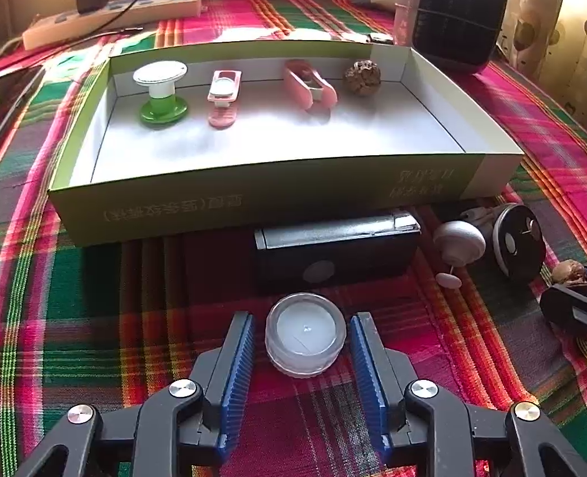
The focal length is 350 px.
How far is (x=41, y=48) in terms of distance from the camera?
31.0 centimetres

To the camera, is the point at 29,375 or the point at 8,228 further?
the point at 8,228

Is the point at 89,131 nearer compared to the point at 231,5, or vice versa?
the point at 89,131

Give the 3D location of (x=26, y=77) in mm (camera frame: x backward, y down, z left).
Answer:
(-229, -150, 253)

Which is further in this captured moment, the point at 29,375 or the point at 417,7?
the point at 417,7

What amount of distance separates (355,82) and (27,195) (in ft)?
0.75

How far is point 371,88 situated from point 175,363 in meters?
0.21

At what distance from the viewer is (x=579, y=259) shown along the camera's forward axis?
0.17 metres

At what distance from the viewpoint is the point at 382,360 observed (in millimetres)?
90

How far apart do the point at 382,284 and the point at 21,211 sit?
0.20m

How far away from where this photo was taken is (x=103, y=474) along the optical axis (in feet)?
0.18

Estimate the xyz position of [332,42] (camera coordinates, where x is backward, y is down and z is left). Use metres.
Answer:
(-0.231, -0.147, -0.029)

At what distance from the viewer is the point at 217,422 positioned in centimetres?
7.2

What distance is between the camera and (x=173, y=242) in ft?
0.49

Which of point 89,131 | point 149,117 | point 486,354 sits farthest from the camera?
point 149,117

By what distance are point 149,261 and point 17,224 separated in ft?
0.29

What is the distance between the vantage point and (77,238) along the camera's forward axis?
0.13 meters

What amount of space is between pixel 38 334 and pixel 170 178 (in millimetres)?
88

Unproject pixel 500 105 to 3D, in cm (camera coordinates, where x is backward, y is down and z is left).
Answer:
(-28.6, -13.3, -20.7)

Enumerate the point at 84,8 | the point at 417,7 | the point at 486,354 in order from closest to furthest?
the point at 486,354, the point at 417,7, the point at 84,8

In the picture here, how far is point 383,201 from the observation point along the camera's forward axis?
0.16 metres

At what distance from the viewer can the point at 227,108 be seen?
0.698 feet

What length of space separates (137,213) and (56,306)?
5.6cm
